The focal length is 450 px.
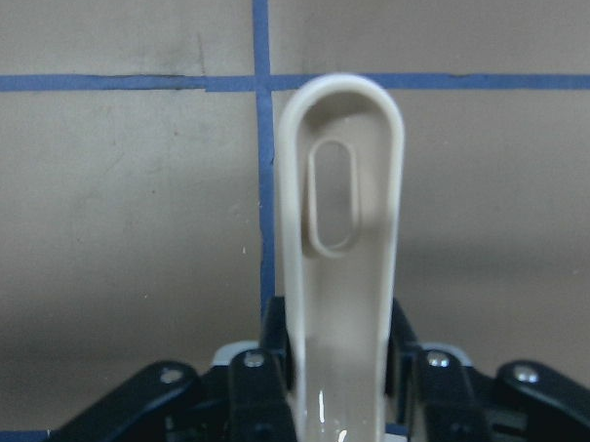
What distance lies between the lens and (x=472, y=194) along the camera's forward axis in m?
0.302

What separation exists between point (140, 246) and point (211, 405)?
0.215m

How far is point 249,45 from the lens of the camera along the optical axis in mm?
293

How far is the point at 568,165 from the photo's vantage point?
30.1 centimetres

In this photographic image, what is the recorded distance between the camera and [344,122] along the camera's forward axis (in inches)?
5.43

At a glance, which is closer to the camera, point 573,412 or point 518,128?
point 573,412

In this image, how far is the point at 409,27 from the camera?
0.293 meters

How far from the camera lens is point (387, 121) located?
0.452 ft

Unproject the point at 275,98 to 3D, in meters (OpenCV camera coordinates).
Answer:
(-0.013, -0.080, 0.295)

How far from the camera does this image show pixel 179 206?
0.986 ft

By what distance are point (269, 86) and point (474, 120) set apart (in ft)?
0.450

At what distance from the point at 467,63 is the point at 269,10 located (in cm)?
13.4

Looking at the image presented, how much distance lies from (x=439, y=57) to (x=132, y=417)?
0.282 metres

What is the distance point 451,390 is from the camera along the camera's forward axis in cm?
9.5

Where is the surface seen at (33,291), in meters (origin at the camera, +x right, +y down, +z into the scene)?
(-0.175, 0.047, 0.303)

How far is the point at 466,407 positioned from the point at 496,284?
0.790 ft

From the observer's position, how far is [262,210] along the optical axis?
0.301 m

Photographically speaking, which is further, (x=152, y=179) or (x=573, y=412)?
(x=152, y=179)

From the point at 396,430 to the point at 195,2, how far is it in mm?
272

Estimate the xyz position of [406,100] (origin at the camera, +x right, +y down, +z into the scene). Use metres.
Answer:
(0.073, -0.079, 0.296)
